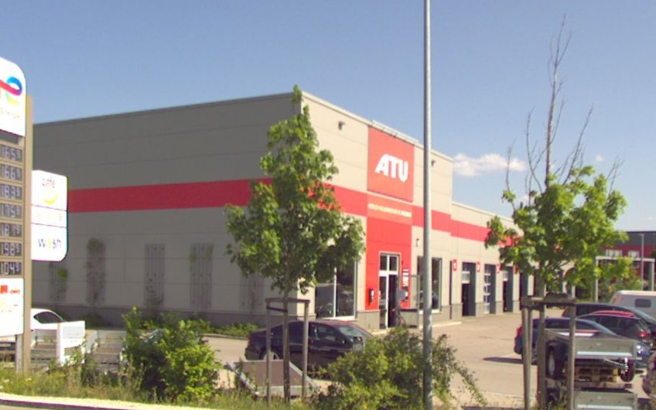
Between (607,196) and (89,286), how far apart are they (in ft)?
88.4

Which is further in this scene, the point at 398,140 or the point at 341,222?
the point at 398,140

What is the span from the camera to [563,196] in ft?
35.4

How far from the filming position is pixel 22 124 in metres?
15.7

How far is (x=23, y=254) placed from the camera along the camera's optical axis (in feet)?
50.8

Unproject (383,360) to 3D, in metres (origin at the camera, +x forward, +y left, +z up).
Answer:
(11.04, -0.80, -2.18)

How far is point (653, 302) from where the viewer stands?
41148 millimetres

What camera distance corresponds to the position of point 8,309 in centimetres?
1493

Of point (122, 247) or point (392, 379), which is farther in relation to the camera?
point (122, 247)

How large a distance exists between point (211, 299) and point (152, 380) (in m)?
16.4

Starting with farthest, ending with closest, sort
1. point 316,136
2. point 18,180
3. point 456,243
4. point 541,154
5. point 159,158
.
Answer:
point 456,243
point 159,158
point 18,180
point 316,136
point 541,154

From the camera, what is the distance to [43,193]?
1630 cm

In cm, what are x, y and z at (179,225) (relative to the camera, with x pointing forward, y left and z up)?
(3130, 609, -82)

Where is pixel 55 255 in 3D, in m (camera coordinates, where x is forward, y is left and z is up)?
(16.64, 6.00, -1.07)

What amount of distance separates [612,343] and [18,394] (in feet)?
34.4

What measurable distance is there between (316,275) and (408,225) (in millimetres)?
26046

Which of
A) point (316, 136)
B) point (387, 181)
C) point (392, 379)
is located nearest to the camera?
point (392, 379)

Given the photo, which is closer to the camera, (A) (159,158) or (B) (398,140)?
(A) (159,158)

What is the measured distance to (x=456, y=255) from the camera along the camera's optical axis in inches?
1908

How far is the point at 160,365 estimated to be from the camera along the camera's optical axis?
1390 cm

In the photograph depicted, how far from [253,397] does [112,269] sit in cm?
2086

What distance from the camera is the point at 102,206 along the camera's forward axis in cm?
3326

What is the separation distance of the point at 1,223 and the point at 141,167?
58.2ft
